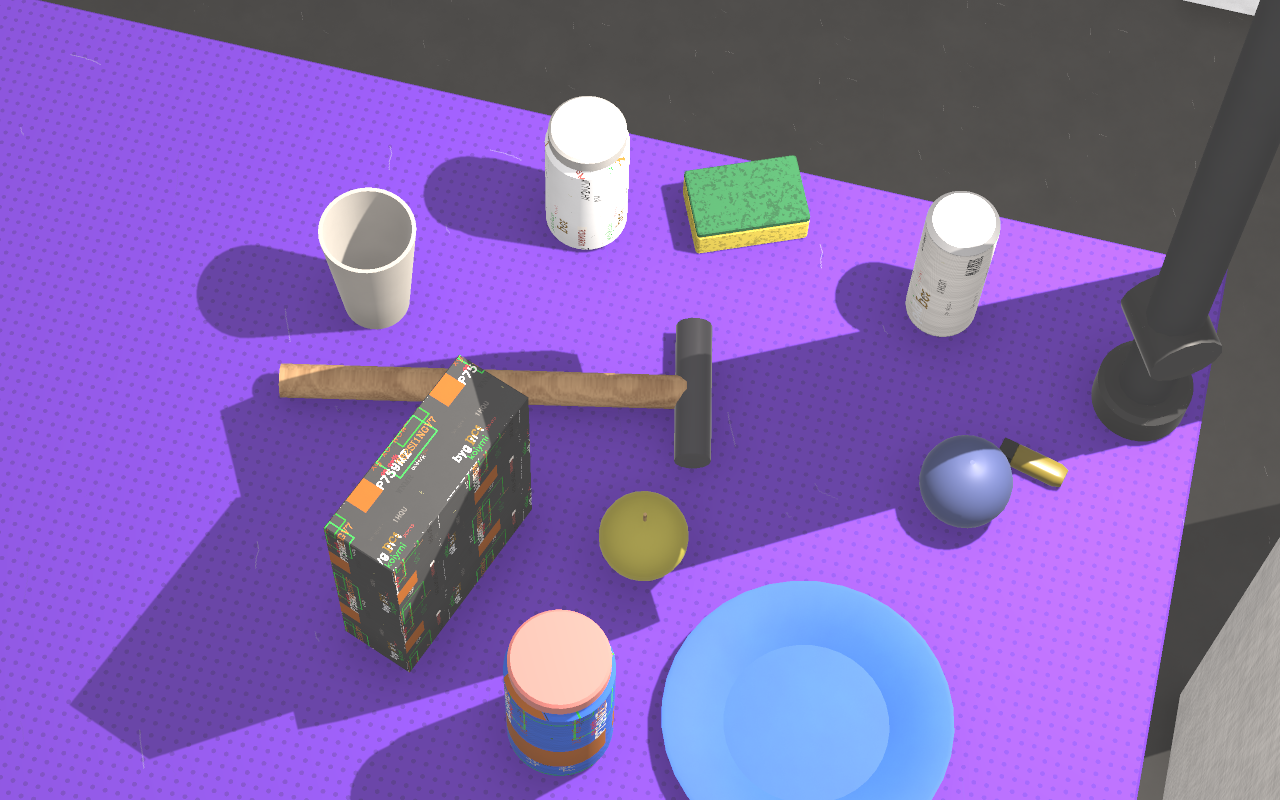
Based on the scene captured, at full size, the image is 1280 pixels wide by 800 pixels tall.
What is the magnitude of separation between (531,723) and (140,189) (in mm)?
562

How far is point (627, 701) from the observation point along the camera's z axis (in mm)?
1851

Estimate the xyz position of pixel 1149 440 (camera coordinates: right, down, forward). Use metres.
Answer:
(0.374, 0.030, 1.943)

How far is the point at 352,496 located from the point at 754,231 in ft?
1.425

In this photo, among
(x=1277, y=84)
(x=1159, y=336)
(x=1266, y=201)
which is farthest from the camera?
(x=1266, y=201)

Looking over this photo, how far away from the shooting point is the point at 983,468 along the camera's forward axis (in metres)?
1.863

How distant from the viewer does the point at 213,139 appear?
80.29 inches

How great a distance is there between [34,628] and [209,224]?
1.123 feet

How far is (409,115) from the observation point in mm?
2053

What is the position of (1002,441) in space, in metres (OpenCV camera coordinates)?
(0.267, 0.031, 1.945)

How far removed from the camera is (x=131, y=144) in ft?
6.679

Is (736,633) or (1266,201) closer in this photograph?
(736,633)

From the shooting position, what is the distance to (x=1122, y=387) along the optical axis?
1.925 metres

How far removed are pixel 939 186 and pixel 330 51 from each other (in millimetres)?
738

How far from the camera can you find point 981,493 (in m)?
1.862

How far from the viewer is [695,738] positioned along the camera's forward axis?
1829 millimetres

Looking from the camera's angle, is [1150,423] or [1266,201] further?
[1266,201]
